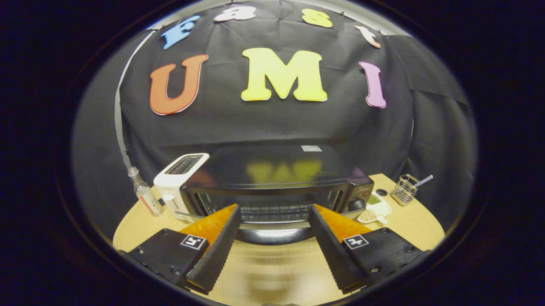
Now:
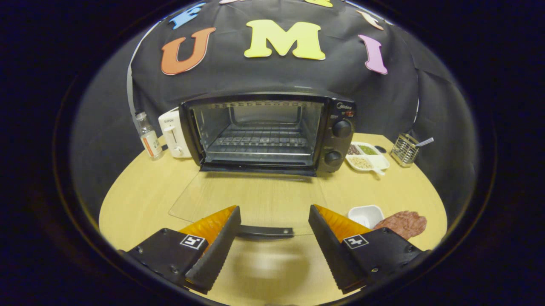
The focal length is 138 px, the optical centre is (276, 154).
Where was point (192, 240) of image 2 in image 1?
on the gripper
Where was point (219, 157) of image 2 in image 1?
hidden
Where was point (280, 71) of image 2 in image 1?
[281, 118]
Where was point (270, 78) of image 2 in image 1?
[270, 127]
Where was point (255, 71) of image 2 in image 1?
[254, 118]
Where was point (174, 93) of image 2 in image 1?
[166, 138]
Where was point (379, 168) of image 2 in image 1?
[382, 216]
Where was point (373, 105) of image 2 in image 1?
[372, 144]
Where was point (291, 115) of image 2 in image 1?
hidden
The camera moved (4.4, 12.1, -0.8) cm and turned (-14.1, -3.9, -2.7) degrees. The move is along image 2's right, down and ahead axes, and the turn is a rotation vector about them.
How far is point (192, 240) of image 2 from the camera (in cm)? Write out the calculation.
Same point in image 1: it moves with the camera, so can't triangulate
Depth by eye ≈ 5.9 cm
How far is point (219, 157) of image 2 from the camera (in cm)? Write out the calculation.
Same point in image 1: hidden, so can't triangulate
Depth by eye ≈ 30.1 cm
